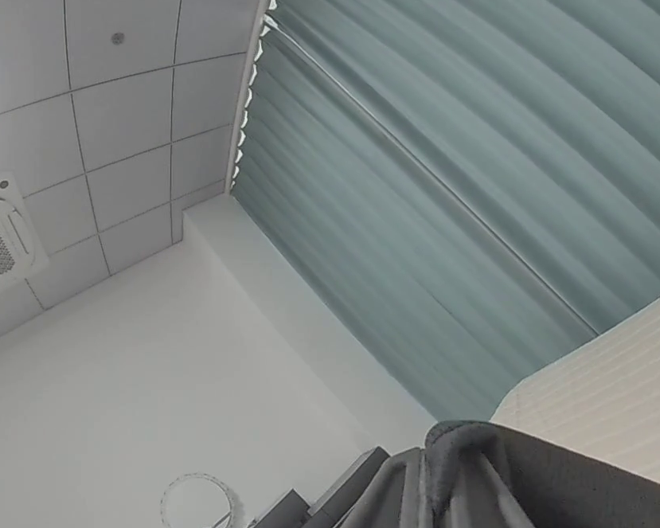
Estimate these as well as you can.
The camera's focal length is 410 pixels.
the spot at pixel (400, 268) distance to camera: 2.52 m.
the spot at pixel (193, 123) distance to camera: 2.76 m.
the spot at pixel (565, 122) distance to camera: 1.39 m.
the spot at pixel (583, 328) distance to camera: 1.74 m.
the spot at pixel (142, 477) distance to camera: 2.69 m.
